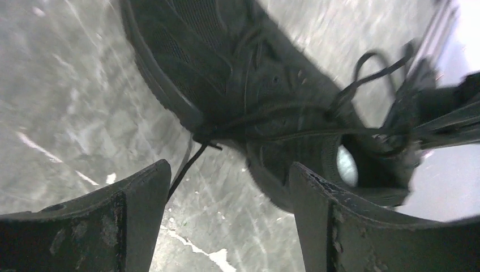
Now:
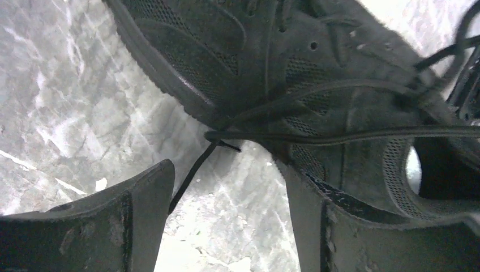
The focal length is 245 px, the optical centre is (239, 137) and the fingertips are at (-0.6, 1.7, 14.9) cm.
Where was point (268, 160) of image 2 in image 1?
[243, 167]
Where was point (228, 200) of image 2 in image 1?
[210, 197]
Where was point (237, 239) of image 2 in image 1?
[216, 232]
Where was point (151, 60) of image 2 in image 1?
[161, 84]
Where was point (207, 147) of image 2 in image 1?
[196, 152]
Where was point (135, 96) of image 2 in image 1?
[143, 110]
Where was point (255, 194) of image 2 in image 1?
[231, 194]
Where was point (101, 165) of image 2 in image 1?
[112, 162]
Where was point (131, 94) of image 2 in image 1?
[140, 109]
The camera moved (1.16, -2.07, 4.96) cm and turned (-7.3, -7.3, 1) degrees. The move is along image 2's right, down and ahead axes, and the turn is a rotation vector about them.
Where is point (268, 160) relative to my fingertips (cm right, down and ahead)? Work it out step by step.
In image 1: (243, 167)
Lens distortion: small
Without the rotation = (243, 167) rotated by (7.3, 7.3, -1) degrees = (275, 135)
Parallax in y = 135 - 160 = -25 px
Pixels from centre = 135 - 137 = -2 px
Depth = (focal length · move down - pixels from centre · move ahead) / parallax = (245 · (-2.07) - (-2) · 4.96) / (-25) = (-507.15 - (-9.92)) / (-25) = -497.23 / (-25) = 19.9 cm
Right of the camera = (x - centre x) · depth / focal length = (268 - 239) · 19.9 / 245 = 2.4 cm
Down from the camera = (y - centre y) · depth / focal length = (160 - 137) · 19.9 / 245 = 1.9 cm
From the fingertips = (right, down, depth) - fingertips = (2.4, 1.9, 19.9) - (-0.6, 1.7, 14.9) = (3.0, 0.2, 5.0) cm
Would the fingertips close on that exact spot? no
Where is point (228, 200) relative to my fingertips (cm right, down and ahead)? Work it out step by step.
In image 1: (210, 197)
Lens distortion: small
Without the rotation = (210, 197) rotated by (7.3, 7.3, -1) degrees = (242, 165)
Parallax in y = 165 - 200 = -35 px
Pixels from centre = 165 - 137 = 28 px
Depth = (focal length · move down - pixels from centre · move ahead) / parallax = (245 · (-2.07) - 28 · 4.96) / (-35) = (-507.15 - 138.88) / (-35) = -646.03 / (-35) = 18.5 cm
Right of the camera = (x - centre x) · depth / focal length = (228 - 239) · 18.5 / 245 = -0.8 cm
Down from the camera = (y - centre y) · depth / focal length = (200 - 137) · 18.5 / 245 = 4.8 cm
From the fingertips = (right, down, depth) - fingertips = (-0.8, 4.8, 18.5) - (-0.6, 1.7, 14.9) = (-0.2, 3.1, 3.6) cm
Would the fingertips close on that exact spot? no
